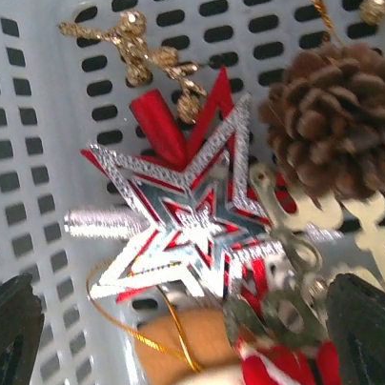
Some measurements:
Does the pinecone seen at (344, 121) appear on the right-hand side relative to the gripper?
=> Yes.
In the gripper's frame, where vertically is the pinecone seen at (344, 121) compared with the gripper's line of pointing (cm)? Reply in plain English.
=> Target offset 4.0 cm up.
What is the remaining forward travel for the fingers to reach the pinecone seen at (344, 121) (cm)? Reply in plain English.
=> 2.1 cm in the pointing direction.
